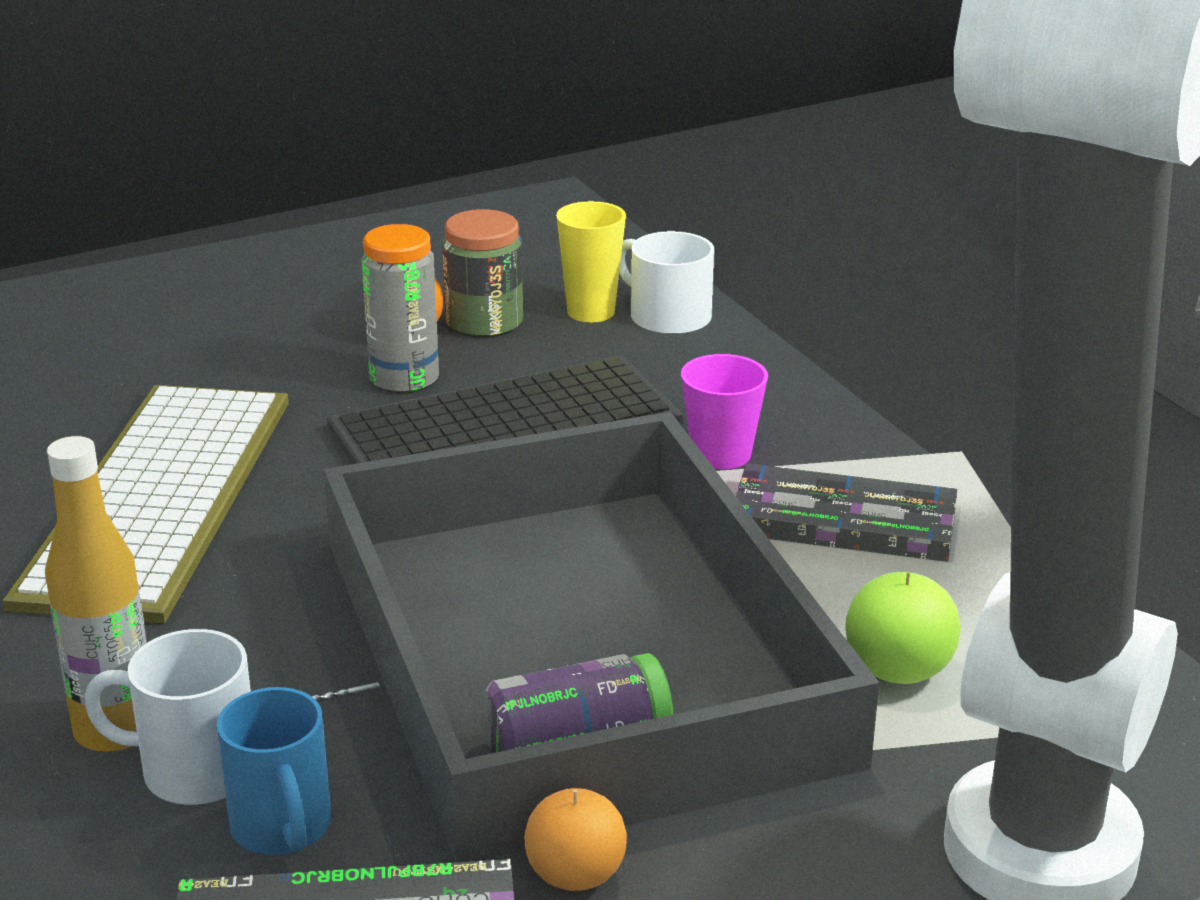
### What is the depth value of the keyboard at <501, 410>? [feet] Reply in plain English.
It's 5.6 ft away.

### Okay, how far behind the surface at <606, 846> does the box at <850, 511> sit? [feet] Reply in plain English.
Roughly 1.3 ft.

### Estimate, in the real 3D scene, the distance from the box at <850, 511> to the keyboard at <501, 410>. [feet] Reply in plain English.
Looks like 1.1 ft.

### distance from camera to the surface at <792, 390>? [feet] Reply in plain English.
It's roughly 5.9 ft from the lens.

